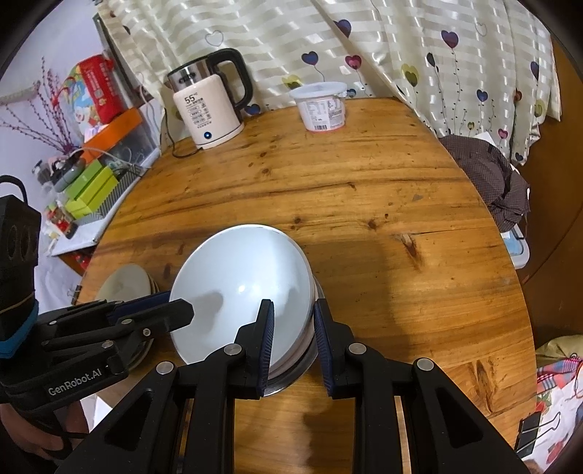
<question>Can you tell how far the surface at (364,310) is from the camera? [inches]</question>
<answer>7.4 inches</answer>
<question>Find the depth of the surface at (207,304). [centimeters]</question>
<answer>16.9 centimeters</answer>
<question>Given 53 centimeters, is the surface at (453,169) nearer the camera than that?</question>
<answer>Yes</answer>
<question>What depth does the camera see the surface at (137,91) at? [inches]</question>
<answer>22.0 inches</answer>
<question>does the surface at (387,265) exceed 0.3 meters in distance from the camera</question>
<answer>No</answer>
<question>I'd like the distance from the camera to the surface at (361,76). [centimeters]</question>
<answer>49.5 centimeters</answer>
